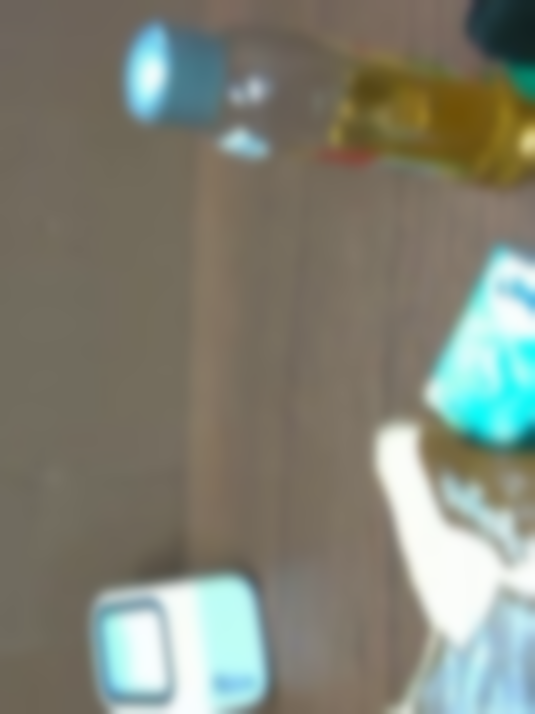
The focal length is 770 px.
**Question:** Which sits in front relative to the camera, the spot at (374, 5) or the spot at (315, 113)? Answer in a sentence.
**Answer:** For the spot at (374, 5) versus the spot at (315, 113), closer to the camera is the spot at (315, 113).

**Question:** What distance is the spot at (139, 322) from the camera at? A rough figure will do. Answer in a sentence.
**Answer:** The distance between the lens and the spot at (139, 322) is 61 cm.

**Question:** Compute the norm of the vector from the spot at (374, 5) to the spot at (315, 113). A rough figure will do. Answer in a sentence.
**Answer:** In the real scene, the spot at (374, 5) and the spot at (315, 113) are separated by 18 cm, point to point.

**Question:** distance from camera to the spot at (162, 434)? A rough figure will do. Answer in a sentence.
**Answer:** The scene depth at the spot at (162, 434) is 64 cm.

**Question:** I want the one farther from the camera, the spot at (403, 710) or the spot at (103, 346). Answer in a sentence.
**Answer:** Checking the spot at (403, 710) against the spot at (103, 346), the farther from the camera turns out to be the spot at (103, 346).

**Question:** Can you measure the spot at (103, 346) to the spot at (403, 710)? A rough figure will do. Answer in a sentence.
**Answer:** The real-world distance between the spot at (103, 346) and the spot at (403, 710) is approximately 36 cm.

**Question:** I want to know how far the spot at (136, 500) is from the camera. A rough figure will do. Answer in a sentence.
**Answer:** The depth of the spot at (136, 500) is 63 cm.

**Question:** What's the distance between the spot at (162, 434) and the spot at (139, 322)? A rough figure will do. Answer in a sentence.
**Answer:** The distance from the spot at (162, 434) to the spot at (139, 322) is 10 cm.

